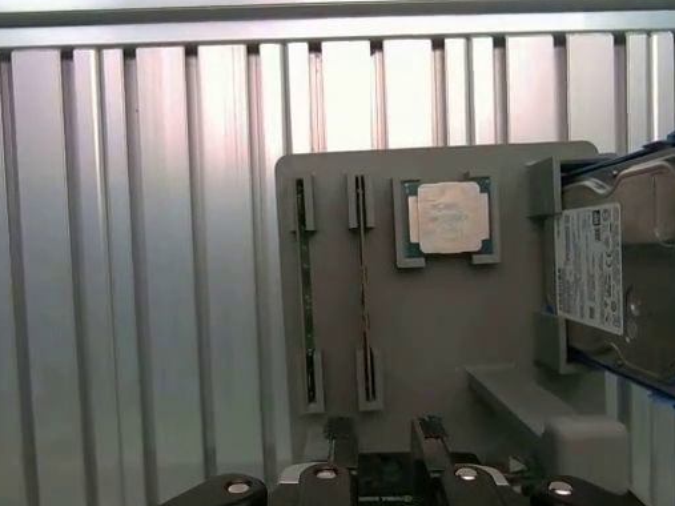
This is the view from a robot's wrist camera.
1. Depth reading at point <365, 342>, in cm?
32.3 centimetres
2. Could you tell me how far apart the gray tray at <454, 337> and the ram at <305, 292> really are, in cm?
9.9 centimetres
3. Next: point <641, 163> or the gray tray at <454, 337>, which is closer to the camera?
Point <641, 163>
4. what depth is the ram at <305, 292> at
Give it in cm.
32.4 centimetres
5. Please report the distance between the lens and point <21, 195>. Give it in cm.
34.0 centimetres
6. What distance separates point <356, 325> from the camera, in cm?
33.1 centimetres
